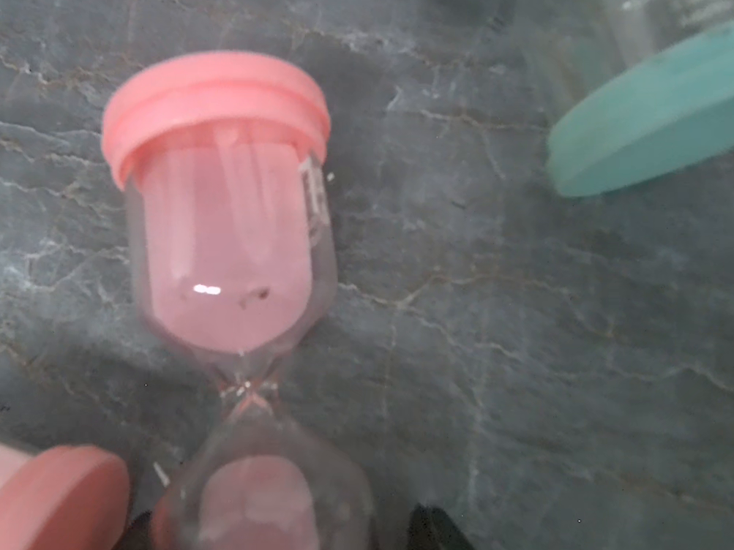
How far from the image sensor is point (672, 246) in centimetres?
11.6

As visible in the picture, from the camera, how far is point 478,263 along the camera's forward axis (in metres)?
0.11

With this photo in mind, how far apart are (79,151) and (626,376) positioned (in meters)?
0.13

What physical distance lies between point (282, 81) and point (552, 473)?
8.8cm

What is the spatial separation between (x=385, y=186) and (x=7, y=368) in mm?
95

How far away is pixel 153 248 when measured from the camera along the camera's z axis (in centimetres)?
7.9

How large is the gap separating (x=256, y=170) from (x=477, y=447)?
68mm

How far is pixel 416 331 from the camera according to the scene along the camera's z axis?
0.358 feet

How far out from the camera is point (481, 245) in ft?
0.37

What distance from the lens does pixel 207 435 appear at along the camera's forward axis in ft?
0.34

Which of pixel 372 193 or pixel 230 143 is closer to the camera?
pixel 230 143

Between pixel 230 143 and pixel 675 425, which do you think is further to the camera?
pixel 675 425

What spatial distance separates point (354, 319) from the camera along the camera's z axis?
109 mm

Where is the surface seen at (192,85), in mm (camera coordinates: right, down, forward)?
(-27, -28, 72)

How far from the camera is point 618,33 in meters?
0.09

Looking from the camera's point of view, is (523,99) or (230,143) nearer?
(230,143)

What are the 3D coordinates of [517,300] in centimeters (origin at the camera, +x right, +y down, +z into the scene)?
(3.1, 0.5, 11.2)

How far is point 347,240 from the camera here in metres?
0.11

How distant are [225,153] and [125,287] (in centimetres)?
4.8

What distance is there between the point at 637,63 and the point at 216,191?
69 millimetres

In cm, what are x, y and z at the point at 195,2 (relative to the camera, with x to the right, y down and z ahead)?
(-4.5, -6.6, 12.0)
